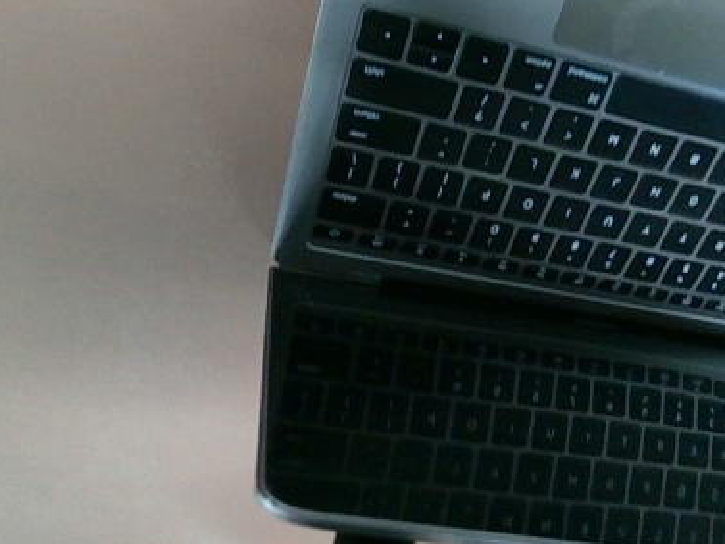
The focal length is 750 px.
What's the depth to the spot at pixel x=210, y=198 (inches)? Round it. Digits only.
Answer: 12
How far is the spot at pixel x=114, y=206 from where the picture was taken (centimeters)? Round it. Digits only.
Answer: 32
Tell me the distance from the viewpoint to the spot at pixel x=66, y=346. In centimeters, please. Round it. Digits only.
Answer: 36
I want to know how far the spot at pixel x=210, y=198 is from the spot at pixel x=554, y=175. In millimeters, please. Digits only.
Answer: 143
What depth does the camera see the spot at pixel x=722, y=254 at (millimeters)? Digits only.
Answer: 329
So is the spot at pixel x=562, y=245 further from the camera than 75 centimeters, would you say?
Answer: No
